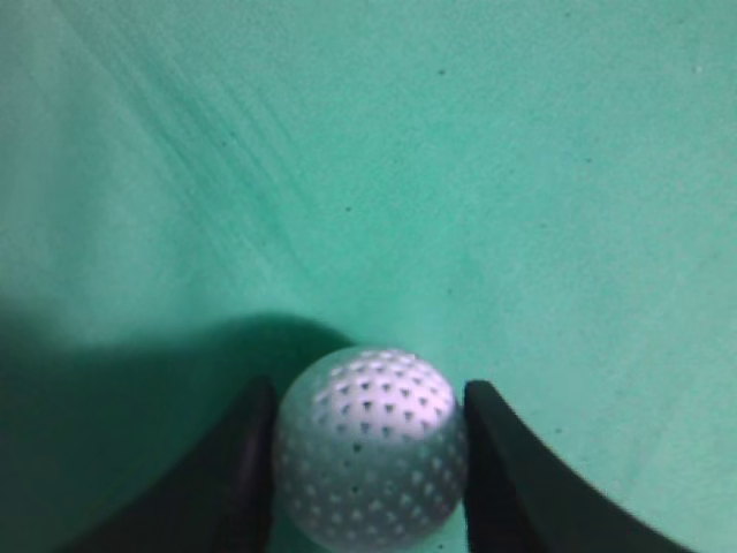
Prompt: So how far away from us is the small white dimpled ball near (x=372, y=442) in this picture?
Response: 99 mm

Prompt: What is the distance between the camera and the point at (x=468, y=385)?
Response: 115 mm

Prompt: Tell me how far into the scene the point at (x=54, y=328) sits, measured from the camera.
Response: 154 mm

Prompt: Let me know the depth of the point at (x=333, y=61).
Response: 163 mm

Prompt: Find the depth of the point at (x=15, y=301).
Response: 156 mm

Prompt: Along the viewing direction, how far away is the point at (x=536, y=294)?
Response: 153 mm

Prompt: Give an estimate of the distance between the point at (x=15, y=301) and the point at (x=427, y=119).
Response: 124 mm

